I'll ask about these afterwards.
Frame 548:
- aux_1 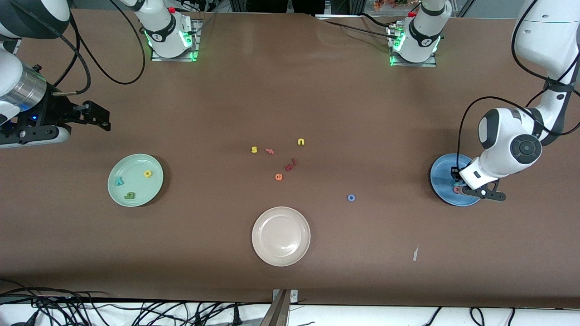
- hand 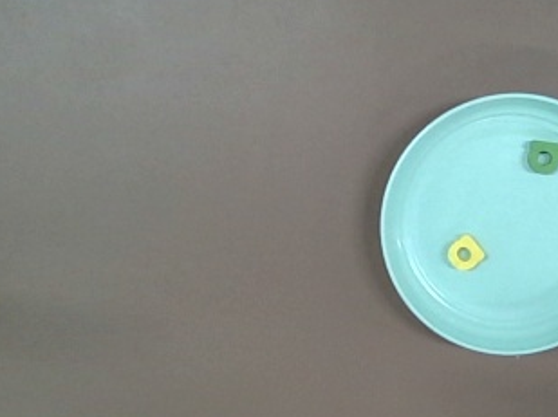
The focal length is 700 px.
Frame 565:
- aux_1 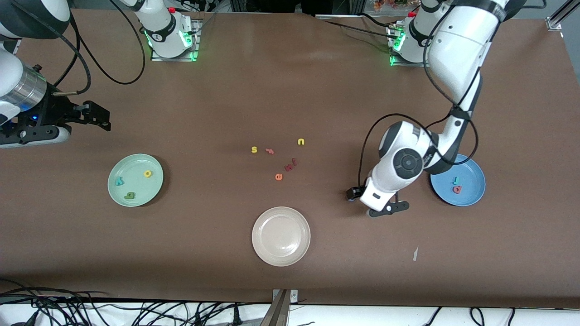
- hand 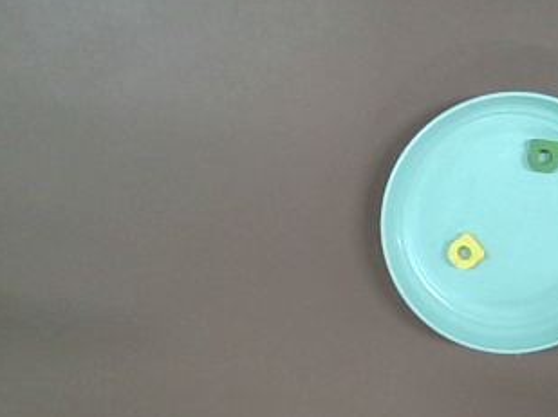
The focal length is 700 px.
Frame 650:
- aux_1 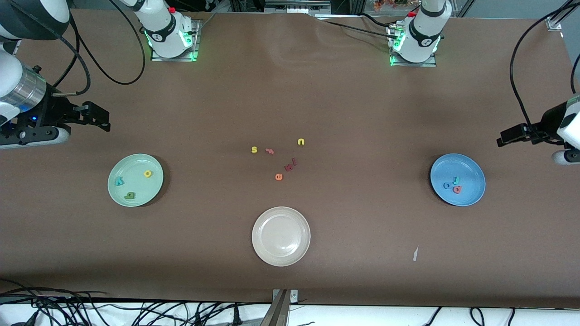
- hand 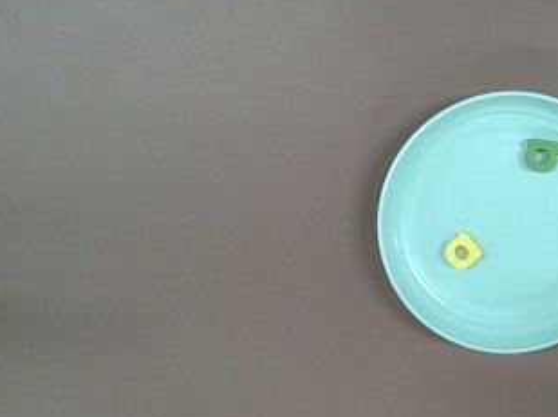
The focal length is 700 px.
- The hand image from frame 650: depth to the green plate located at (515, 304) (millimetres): 526
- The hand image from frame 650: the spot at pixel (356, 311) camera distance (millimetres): 556
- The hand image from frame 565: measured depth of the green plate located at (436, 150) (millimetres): 521
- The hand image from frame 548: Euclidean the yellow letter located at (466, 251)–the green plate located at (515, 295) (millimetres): 53
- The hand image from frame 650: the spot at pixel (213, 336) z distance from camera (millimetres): 581
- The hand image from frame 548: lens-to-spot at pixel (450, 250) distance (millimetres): 529
